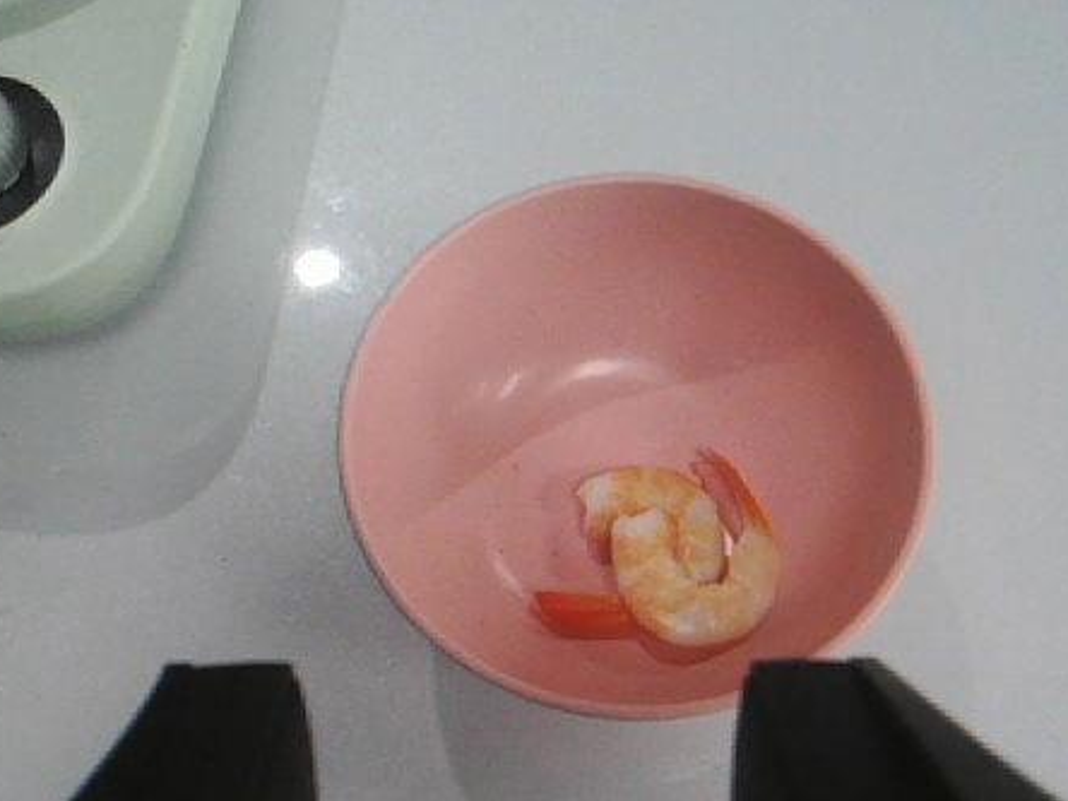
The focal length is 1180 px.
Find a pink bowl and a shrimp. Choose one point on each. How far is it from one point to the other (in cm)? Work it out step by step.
Pink bowl: at (458, 364), depth ≈ 30.7 cm
Shrimp: at (677, 559), depth ≈ 29.8 cm
Difference across the image ≈ 7.4 cm
Depth difference = 30.7 − 29.8 = 0.9 cm
Distance = √(difference across the image² + depth difference²) = √(7.4² + 0.9²) = 7.5 cm
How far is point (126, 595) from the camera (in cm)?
32.3
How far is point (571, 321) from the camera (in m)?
0.318
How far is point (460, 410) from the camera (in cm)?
31.2
